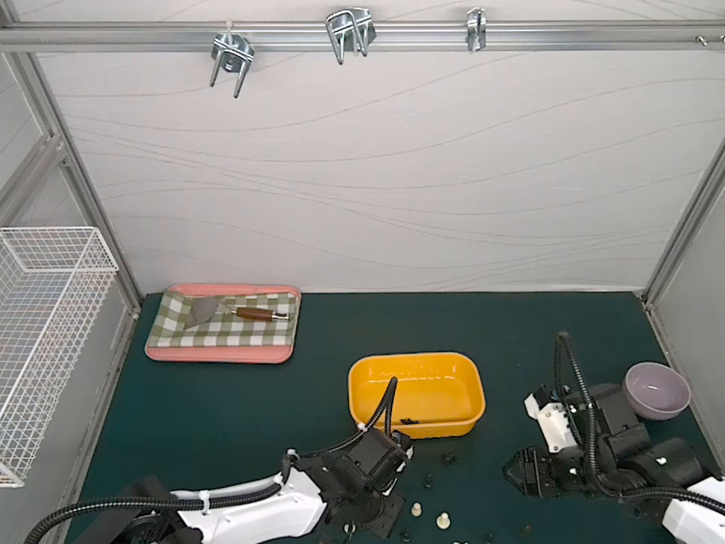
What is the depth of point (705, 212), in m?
1.07
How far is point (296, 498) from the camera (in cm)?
58.5
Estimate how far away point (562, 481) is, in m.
0.69
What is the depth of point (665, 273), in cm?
119.8
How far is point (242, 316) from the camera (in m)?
1.18
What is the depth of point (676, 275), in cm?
119.7
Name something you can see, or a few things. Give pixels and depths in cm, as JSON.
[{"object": "wooden handled spatula", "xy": [203, 308], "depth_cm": 120.7}, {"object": "green checkered cloth", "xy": [223, 327], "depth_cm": 117.3}, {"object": "pink tray", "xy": [193, 354], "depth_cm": 112.9}, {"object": "purple bowl", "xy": [652, 390], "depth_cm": 104.9}]
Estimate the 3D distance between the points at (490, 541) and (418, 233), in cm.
62.0
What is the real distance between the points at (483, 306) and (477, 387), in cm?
27.3
